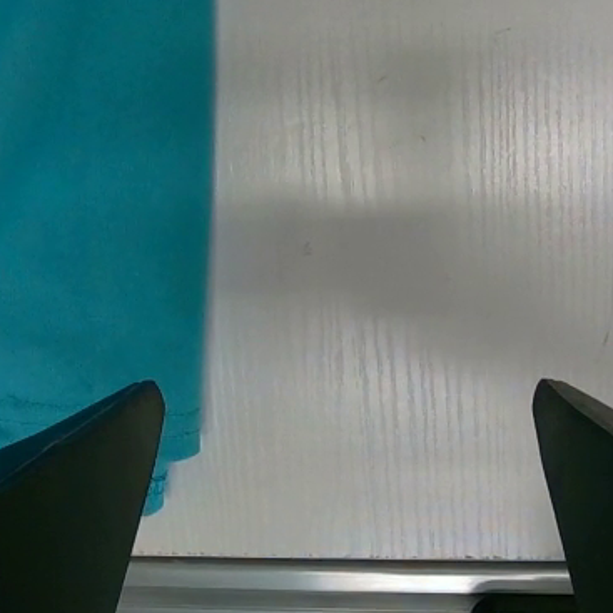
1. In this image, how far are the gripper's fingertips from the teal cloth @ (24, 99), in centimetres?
15.7
